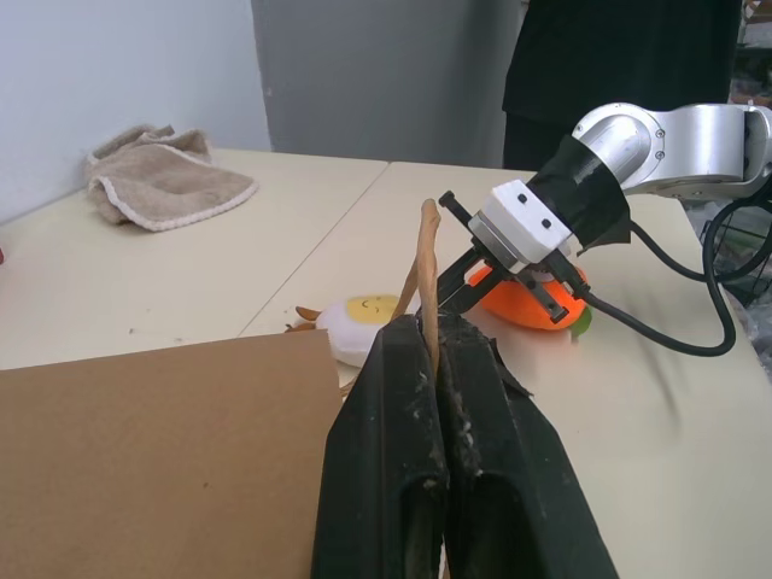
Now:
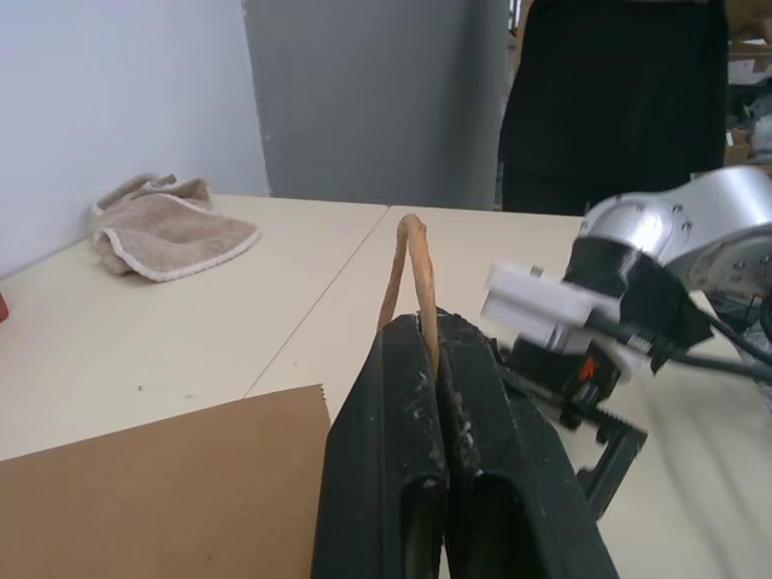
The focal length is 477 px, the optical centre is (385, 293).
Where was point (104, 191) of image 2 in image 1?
[100, 141]
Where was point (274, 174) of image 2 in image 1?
[276, 128]
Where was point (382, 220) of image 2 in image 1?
[382, 175]
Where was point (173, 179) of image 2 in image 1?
[170, 130]
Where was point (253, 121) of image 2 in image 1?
[254, 74]
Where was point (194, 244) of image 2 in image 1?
[191, 195]
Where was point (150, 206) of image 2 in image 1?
[146, 156]
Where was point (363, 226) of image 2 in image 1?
[362, 180]
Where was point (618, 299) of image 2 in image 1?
moved
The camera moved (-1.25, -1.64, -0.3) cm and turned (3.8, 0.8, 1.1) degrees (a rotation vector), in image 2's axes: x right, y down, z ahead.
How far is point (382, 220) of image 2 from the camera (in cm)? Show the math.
Same point in image 1: (382, 175)
Lens distortion: small
With the camera's turn undone = (382, 175) rotated by (-3.8, -0.8, -1.1) degrees = (373, 208)
Shift in y = 208 - 220 = -12 px
Pixels from centre = 208 - 293 = -85 px
Depth = (focal length · move down - pixels from centre · move ahead) / shift = (477 · (-1.64) - (-85) · (-0.3)) / (-12) = (-782.28 - 25.5) / (-12) = -807.78 / (-12) = 67.3 cm
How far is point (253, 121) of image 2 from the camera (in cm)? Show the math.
Same point in image 1: (254, 74)
Lens distortion: small
With the camera's turn undone = (254, 74) rotated by (-3.8, -0.8, -1.1) degrees = (247, 113)
Shift in y = 113 - 121 = -8 px, too small to triangulate
Estimated depth ≈ 94.6 cm
